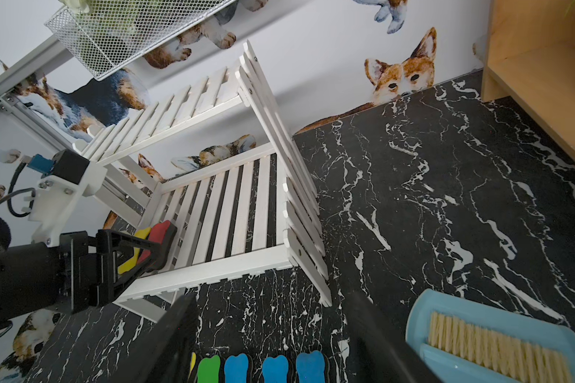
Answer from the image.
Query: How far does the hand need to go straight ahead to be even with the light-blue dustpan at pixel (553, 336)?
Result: The light-blue dustpan at pixel (553, 336) is 8.7 centimeters ahead.
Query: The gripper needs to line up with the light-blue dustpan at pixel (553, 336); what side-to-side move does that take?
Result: About 27.6 centimeters right, I think.
